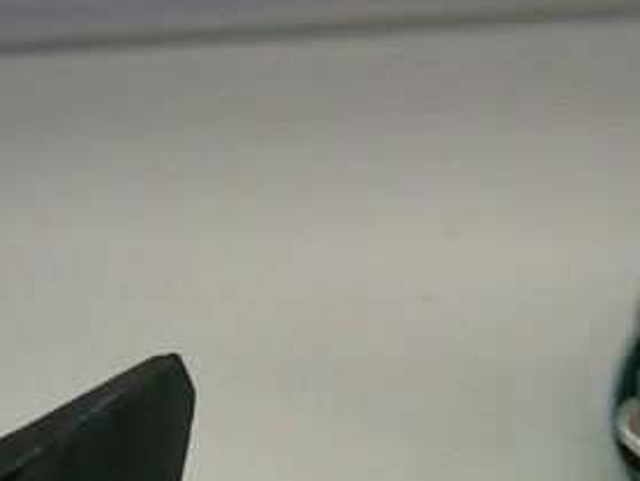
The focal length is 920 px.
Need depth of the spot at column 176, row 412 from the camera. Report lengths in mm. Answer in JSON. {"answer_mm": 145}
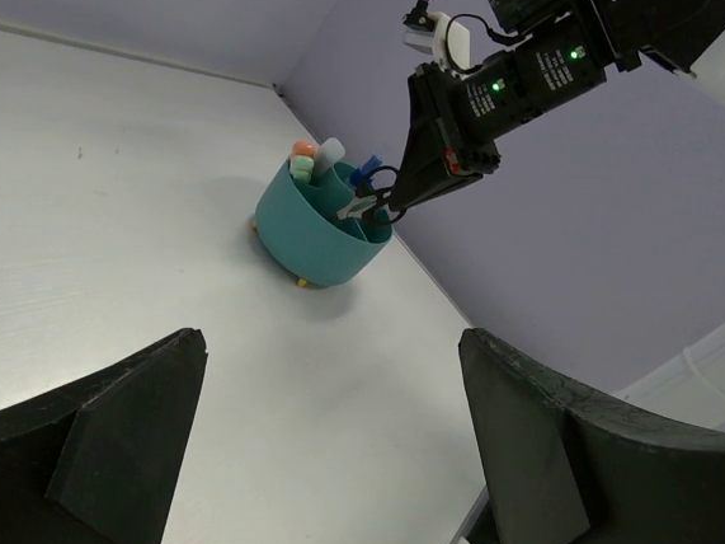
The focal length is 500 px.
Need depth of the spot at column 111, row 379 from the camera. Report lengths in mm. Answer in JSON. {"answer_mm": 99}
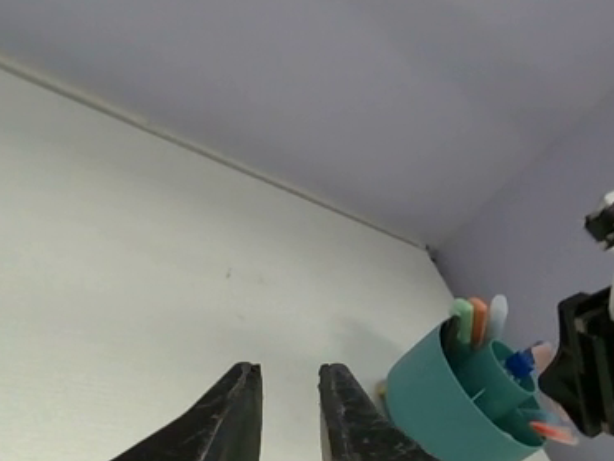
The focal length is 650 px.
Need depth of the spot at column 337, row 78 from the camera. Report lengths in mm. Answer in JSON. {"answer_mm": 783}
